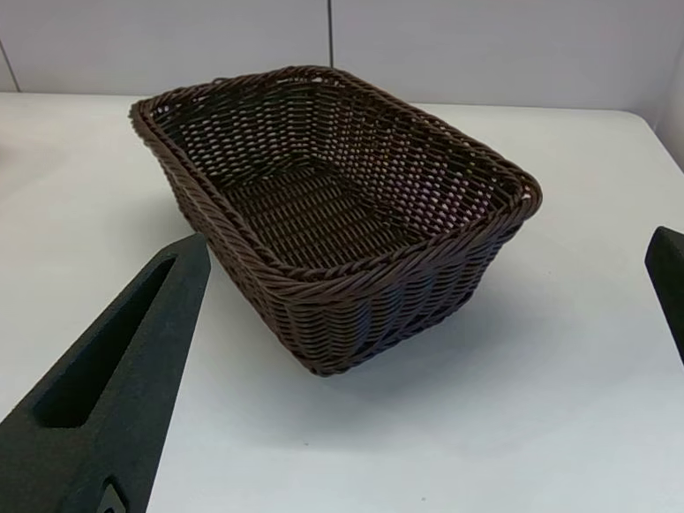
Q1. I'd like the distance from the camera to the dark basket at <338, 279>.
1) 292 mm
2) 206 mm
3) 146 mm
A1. 1

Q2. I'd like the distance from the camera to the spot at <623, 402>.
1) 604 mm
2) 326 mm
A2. 2

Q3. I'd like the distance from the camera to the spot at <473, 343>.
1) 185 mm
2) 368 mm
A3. 2

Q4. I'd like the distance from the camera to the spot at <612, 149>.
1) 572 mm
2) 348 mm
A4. 1

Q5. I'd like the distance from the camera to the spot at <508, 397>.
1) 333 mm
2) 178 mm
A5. 1

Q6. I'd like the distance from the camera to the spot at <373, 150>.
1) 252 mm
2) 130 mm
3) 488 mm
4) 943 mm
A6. 3

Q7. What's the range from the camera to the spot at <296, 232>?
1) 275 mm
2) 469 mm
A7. 2

